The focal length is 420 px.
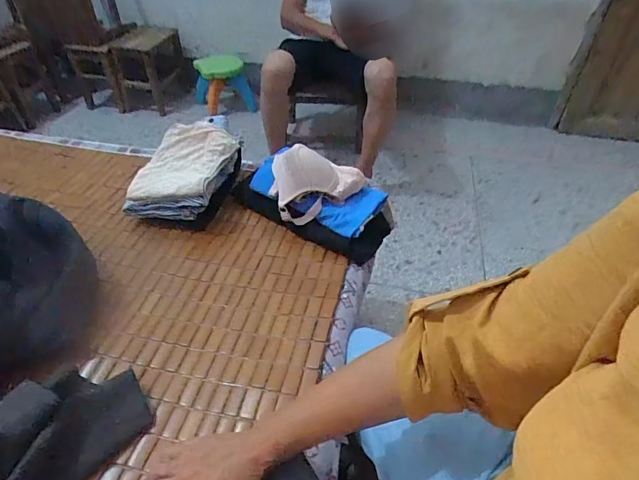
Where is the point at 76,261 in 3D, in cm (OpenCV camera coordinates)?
(-38.3, 3.4, 65.8)

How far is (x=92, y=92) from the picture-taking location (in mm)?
2176

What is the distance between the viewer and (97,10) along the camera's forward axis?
7.026 feet

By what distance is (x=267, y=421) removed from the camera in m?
0.438

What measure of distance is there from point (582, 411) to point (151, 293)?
2.037 feet

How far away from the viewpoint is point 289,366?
0.567m

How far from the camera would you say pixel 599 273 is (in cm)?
24.2

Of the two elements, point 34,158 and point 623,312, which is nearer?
point 623,312

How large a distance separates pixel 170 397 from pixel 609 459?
0.499m

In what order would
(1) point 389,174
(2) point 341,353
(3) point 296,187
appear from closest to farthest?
(2) point 341,353
(3) point 296,187
(1) point 389,174

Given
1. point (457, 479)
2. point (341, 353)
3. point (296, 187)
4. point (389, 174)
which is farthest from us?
point (389, 174)

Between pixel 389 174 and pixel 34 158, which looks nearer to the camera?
pixel 34 158

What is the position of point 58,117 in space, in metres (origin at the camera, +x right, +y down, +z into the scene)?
(-1.249, -0.588, 2.000)

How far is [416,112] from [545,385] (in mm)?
1813

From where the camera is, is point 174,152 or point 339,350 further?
point 174,152

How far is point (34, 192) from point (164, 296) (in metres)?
0.455

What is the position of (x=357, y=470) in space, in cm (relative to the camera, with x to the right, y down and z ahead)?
(6.9, 41.5, 75.2)

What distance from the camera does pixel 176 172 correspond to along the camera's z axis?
2.601 feet

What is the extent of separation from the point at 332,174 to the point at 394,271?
648 millimetres

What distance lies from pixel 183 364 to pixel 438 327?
382 millimetres

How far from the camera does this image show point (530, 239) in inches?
59.49

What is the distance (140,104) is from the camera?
209.9cm

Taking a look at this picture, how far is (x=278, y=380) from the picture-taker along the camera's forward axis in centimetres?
55.1
